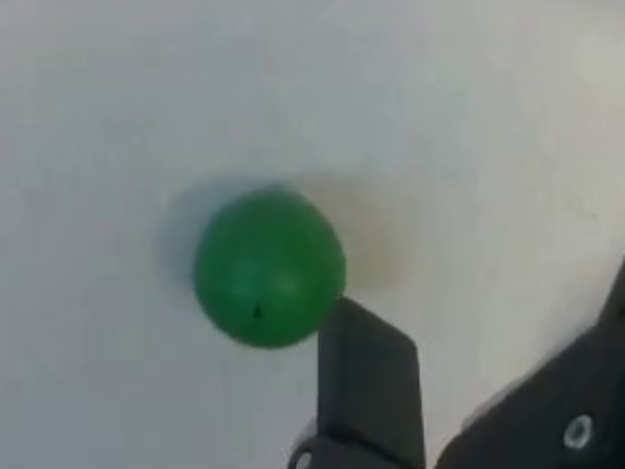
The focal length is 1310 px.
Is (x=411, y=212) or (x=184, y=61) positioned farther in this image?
(x=411, y=212)

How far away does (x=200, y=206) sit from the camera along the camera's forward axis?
0.390 metres

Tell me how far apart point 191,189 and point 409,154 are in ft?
0.211

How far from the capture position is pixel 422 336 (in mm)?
414

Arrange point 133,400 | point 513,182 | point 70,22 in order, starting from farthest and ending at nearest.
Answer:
point 133,400
point 513,182
point 70,22

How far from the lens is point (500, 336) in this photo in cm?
41.3

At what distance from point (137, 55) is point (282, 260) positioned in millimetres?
68

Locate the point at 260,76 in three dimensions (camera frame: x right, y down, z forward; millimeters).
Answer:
(-14, -43, 367)

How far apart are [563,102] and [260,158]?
0.286 ft

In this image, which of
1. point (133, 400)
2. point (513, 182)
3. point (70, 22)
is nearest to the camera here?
point (70, 22)

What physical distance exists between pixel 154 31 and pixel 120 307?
0.305 feet

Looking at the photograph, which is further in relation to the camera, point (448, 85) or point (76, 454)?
point (76, 454)

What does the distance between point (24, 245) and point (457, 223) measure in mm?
129

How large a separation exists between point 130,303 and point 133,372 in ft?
0.090

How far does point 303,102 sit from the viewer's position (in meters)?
0.371

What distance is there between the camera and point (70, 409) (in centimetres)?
43.2

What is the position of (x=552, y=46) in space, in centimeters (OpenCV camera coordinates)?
(6.5, -5.1, 36.0)

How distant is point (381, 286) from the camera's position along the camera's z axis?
404 mm

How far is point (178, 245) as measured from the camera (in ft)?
1.303

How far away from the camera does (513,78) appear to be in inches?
14.40

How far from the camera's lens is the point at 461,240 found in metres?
0.394

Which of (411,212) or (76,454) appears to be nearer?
(411,212)

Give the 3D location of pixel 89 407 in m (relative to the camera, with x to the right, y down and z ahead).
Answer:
(-0.073, 0.057, 0.432)
